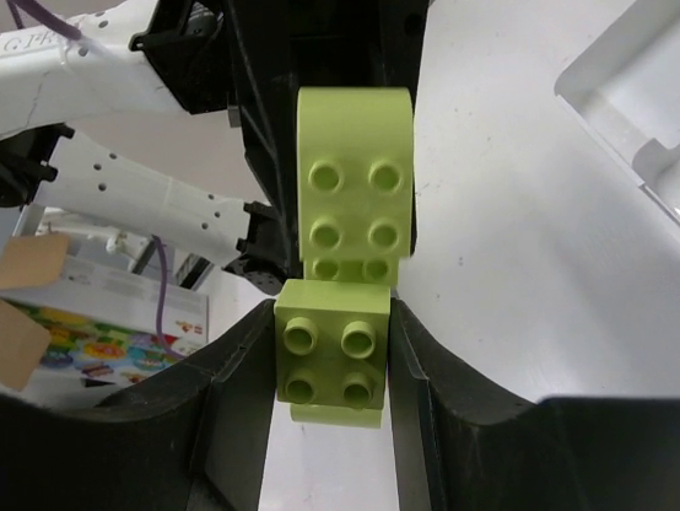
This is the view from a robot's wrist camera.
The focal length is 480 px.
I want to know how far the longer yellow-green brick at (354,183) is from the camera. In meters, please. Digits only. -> 0.131
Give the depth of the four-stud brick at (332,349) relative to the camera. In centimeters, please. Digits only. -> 13.2
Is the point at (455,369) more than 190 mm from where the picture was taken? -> no
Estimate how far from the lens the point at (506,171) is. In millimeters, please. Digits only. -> 454
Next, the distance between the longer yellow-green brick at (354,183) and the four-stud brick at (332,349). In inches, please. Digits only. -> 1.8
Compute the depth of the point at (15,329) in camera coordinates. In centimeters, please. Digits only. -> 71.9
